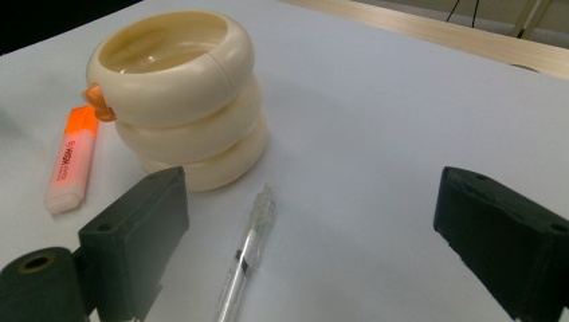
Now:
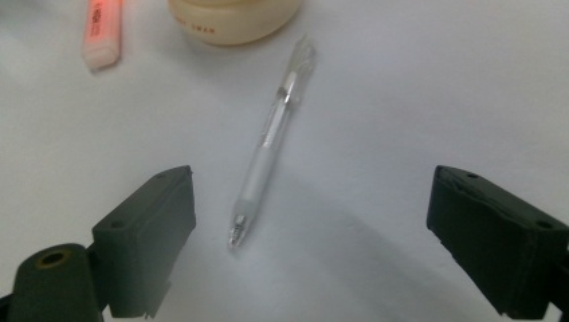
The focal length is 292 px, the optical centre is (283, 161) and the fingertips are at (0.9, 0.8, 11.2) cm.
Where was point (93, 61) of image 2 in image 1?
[55, 207]
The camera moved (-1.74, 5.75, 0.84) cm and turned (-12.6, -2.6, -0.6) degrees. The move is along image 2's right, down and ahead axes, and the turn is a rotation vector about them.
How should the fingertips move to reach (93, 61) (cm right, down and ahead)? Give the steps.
In image 1: (55, 207)
Lens distortion: small
With the camera's turn undone = (55, 207) rotated by (12.6, 2.6, 0.6) degrees = (77, 140)
Parallax in y = 140 − 61 = 79 px
Pixels from centre = 140 − 161 = -21 px
Depth = (focal length × move down − pixels from centre × move ahead) ÷ parallax = (292 × 5.75 − (-21) × 0.84) ÷ 79 = (1679 − (-17.64)) ÷ 79 = 1696.64 ÷ 79 = 21.5 cm
Right of the camera ≈ -14.1 cm
Down from the camera ≈ -7.5 cm
Offset = (right, down, depth) − fingertips = (-14.1, -7.5, 21.5) − (0.9, 0.8, 11.2) = (-15.0, -8.3, 10.3) cm
Would closing now pinch that exact spot? no
